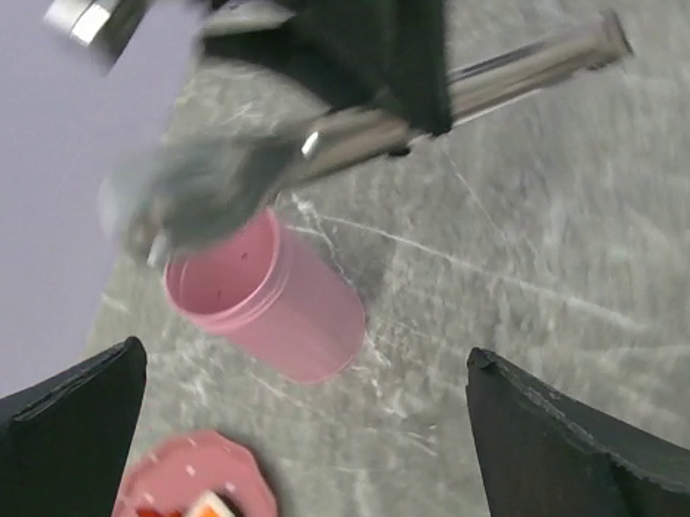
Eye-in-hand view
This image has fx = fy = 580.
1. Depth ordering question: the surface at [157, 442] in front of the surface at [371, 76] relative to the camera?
no
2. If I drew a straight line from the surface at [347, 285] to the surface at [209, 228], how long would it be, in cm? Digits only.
32.2
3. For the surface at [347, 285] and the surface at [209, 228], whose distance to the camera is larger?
surface at [347, 285]
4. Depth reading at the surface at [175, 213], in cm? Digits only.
21.7
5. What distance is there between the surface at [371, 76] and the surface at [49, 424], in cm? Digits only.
19.3
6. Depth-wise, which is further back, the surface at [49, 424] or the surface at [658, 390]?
surface at [658, 390]
